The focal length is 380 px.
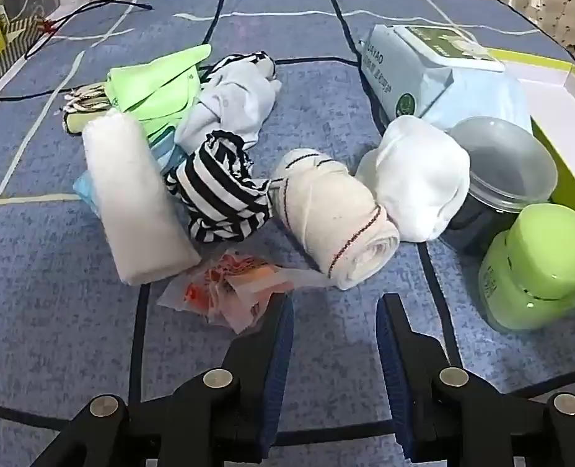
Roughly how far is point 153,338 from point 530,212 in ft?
0.670

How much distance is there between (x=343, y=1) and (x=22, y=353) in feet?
1.808

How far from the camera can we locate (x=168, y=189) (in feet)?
0.696

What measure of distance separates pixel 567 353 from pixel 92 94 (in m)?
0.385

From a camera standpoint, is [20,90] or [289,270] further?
[20,90]

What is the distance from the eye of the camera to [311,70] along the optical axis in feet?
1.109

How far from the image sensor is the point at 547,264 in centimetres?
14.4

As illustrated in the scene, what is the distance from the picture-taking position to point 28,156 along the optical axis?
283 mm

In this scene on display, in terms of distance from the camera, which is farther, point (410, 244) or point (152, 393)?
point (410, 244)

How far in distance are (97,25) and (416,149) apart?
51.8cm

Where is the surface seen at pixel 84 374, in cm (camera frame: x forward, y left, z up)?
(17.5, 11.1, -7.7)

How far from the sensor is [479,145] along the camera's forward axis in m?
0.197

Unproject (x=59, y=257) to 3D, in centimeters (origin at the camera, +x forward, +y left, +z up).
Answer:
(22.1, 15.3, -1.8)

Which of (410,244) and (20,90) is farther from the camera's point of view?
(20,90)

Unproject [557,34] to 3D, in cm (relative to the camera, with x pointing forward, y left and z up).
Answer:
(68.3, -67.3, 50.0)

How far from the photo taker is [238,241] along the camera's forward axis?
8.62 inches

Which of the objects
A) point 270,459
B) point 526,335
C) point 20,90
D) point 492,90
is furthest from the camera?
point 20,90

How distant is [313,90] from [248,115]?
92 mm

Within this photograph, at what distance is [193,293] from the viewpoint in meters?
0.182

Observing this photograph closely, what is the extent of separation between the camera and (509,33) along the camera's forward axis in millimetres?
432

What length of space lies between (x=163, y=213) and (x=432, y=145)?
146 millimetres

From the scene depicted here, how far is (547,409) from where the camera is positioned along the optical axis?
6.2 cm

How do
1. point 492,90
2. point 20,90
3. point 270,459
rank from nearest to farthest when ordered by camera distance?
point 270,459 → point 492,90 → point 20,90
